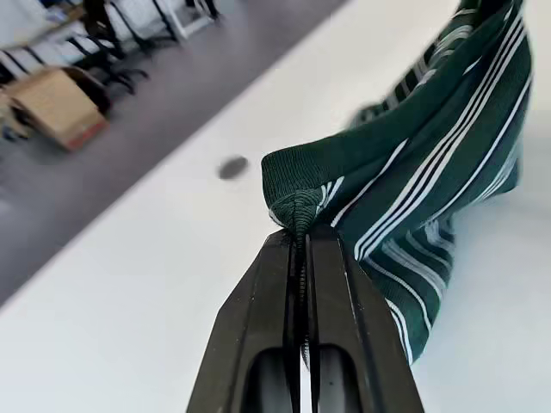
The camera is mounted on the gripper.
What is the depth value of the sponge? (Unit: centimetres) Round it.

This photo doesn't show any sponge.

How far does the camera sit from the pinched green hem? (Unit: centimetres) Round it.

Roughly 9 cm

